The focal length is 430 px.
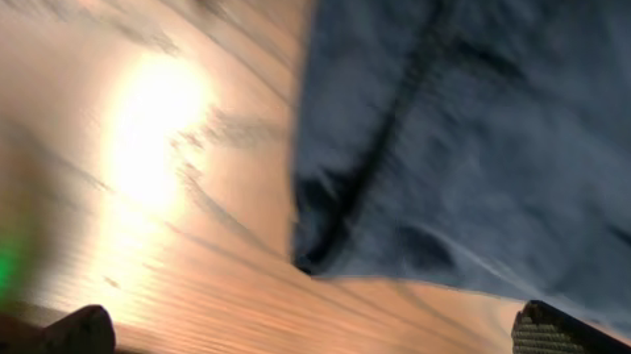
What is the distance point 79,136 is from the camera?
0.479 feet

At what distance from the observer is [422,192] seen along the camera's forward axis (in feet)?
0.61

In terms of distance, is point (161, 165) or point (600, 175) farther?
point (600, 175)

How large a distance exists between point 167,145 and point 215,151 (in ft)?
0.06

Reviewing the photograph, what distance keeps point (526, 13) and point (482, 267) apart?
13.3 cm

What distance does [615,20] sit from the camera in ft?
0.45

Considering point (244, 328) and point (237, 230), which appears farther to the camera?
point (244, 328)

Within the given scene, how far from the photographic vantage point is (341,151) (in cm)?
16.3

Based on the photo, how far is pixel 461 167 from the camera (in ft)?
0.58

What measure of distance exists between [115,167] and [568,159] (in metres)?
0.18

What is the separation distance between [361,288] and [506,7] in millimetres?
155

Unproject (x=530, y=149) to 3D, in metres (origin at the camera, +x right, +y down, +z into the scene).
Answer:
(0.088, -0.011, 0.174)

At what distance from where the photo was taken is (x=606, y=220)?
0.21m

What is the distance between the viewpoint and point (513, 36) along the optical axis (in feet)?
0.45

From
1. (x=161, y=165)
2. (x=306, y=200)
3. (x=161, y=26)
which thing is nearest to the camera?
(x=161, y=26)

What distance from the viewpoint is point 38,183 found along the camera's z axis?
0.16m

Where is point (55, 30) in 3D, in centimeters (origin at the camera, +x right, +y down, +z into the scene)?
(-7.5, -4.2, 12.1)

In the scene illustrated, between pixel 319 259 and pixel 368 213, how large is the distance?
36mm

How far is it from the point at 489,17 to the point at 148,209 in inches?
5.66

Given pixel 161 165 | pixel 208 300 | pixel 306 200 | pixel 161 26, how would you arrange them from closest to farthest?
pixel 161 26 → pixel 161 165 → pixel 306 200 → pixel 208 300

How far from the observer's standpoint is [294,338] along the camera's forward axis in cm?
26.2

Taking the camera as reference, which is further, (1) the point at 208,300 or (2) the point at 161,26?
(1) the point at 208,300

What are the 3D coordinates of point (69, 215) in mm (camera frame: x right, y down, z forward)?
(-99, 15, 171)
